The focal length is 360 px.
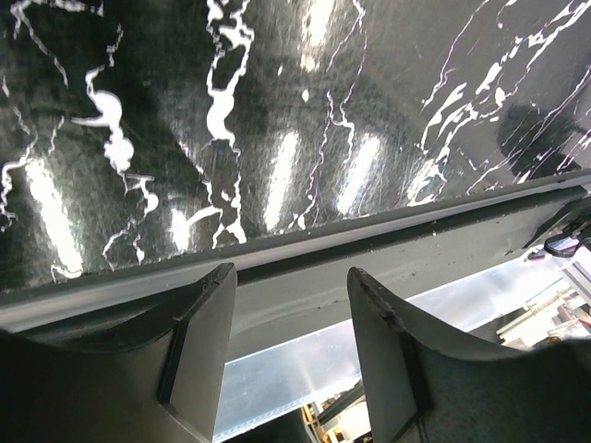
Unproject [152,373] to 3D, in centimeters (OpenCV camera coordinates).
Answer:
(-2.6, 2.7, 6.5)

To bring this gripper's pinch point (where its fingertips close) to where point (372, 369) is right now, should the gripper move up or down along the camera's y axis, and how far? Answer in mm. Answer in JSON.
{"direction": "down", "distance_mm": 23}

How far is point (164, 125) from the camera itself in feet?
0.372

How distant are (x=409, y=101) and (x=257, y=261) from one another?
0.120 metres

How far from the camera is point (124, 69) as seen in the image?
95 mm

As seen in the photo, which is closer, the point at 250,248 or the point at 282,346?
the point at 250,248

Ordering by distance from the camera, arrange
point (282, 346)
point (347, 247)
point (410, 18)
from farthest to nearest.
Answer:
point (282, 346)
point (347, 247)
point (410, 18)

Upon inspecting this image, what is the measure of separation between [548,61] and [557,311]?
110.5cm

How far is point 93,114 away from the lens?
10.1 centimetres

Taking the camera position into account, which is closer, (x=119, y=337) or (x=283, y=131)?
(x=119, y=337)

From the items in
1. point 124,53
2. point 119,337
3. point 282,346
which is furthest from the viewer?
point 282,346

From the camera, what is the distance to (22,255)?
13.0 cm

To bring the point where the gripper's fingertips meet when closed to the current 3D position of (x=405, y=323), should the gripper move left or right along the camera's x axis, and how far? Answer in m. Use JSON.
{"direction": "right", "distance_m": 0.028}

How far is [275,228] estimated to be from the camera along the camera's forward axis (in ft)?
0.607

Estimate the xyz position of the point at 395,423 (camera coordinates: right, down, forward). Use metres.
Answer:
(0.023, 0.045, 0.082)

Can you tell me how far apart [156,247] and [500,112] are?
0.186m

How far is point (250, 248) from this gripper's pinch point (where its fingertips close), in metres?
0.051

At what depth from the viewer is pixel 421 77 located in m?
0.144

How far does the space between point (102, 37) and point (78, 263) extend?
3.68 inches

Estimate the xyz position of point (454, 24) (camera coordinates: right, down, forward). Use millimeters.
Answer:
(58, -73, 130)

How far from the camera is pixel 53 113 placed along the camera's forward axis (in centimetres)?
9.7

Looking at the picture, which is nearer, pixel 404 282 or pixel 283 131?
pixel 283 131

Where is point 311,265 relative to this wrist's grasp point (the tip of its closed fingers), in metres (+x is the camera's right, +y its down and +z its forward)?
(0.012, 0.007, 0.086)

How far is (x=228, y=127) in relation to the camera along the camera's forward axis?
124 millimetres

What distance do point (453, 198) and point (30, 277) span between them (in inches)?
9.74

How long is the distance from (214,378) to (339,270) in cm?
15.6

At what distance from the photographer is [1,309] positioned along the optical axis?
15.3 centimetres
